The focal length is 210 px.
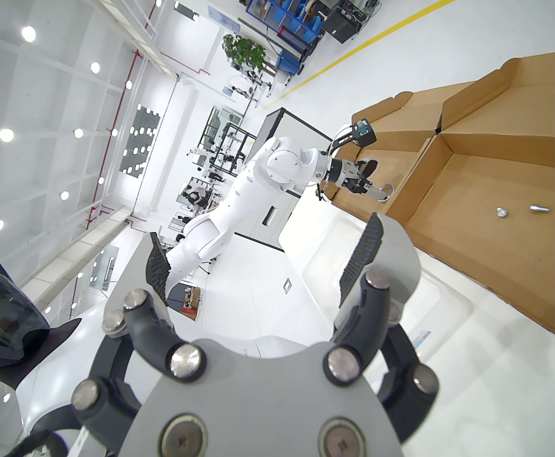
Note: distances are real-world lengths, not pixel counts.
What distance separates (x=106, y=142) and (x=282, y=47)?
4.855 m

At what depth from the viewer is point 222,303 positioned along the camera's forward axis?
4197 millimetres

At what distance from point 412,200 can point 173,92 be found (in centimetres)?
648.2

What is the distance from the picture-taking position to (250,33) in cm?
480.8

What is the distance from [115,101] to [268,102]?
142.26 inches

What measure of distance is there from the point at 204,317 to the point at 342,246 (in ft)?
15.840

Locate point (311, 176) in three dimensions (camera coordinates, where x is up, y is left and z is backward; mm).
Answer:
(103, -104, -472)

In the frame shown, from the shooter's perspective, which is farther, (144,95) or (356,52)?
(144,95)

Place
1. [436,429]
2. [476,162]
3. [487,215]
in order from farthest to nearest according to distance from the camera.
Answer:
1. [476,162]
2. [487,215]
3. [436,429]

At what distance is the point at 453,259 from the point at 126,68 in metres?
6.472

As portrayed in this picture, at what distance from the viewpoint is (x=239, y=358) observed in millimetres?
58

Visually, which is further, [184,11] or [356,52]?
[184,11]

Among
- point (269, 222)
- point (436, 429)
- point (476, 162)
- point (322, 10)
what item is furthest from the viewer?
point (322, 10)

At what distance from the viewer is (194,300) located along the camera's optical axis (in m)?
4.894

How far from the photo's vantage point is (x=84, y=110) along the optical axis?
380.9 centimetres

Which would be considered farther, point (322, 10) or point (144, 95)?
point (144, 95)

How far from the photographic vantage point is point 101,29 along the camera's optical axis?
130.79 inches

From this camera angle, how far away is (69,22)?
269.3cm

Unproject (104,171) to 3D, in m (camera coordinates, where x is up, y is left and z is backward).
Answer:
(1.302, 4.093, -5.242)

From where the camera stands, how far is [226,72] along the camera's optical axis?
5301 mm

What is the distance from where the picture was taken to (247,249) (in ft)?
14.045

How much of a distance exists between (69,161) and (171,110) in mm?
2645

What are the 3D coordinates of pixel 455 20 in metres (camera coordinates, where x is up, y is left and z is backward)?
(1.517, -1.442, -1.314)
